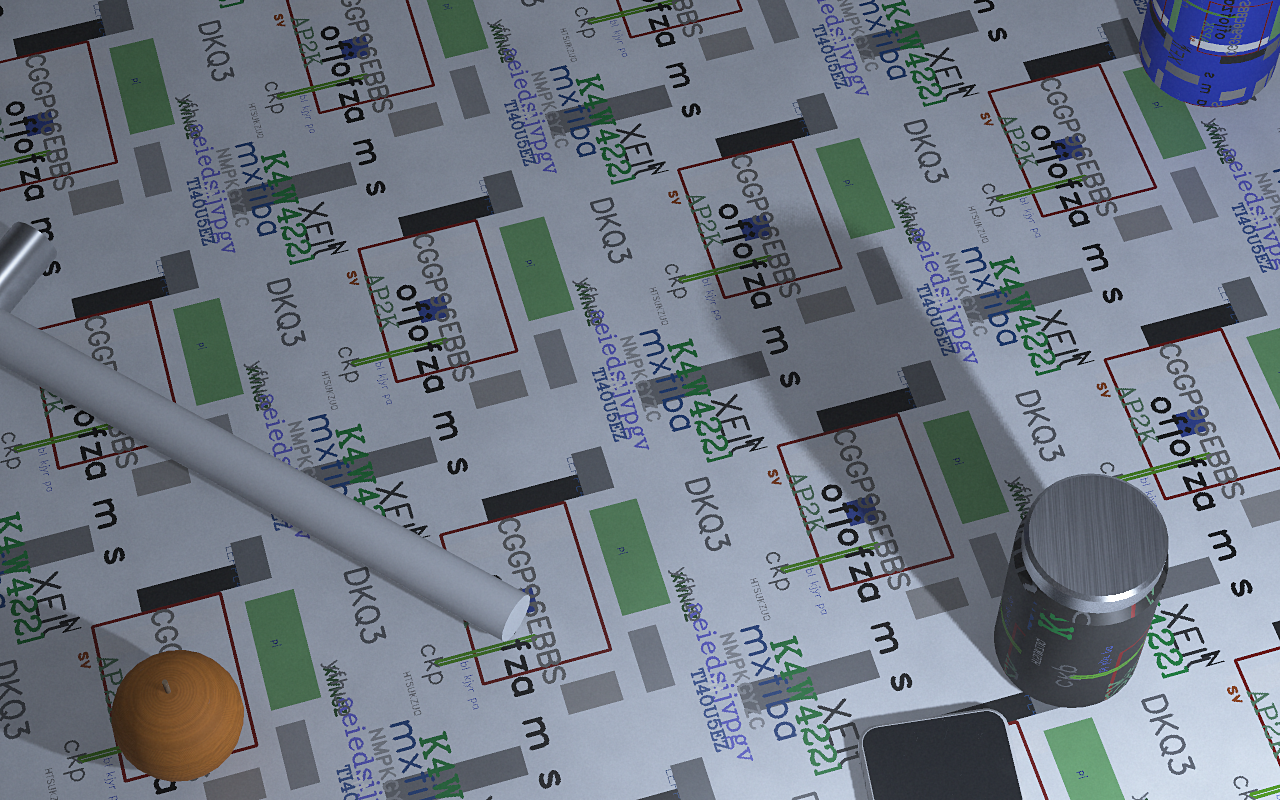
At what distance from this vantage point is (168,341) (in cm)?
141.7

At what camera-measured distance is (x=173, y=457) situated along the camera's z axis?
1368 mm

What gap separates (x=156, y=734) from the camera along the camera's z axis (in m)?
1.258

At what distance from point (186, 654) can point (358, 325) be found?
0.217 meters

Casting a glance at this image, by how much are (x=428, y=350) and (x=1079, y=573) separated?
0.369 metres

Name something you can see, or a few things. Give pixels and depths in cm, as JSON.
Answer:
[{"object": "jar", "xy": [1081, 590], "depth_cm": 121.4}]

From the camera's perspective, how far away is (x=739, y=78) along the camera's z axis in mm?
1493

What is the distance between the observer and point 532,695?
131.9 centimetres

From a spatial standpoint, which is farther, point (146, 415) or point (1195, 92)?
point (1195, 92)

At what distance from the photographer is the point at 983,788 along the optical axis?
1.284 metres

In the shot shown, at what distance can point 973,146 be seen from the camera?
1.469 metres

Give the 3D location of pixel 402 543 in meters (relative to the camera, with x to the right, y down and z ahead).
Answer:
(-0.112, 0.068, 1.331)

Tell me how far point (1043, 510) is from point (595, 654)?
231mm

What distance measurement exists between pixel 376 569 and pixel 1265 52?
1.725 ft

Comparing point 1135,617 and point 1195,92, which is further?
point 1195,92

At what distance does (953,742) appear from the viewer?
4.250 ft

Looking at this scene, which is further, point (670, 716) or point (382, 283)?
point (382, 283)

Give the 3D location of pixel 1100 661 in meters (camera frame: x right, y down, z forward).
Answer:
(0.207, 0.117, 1.262)
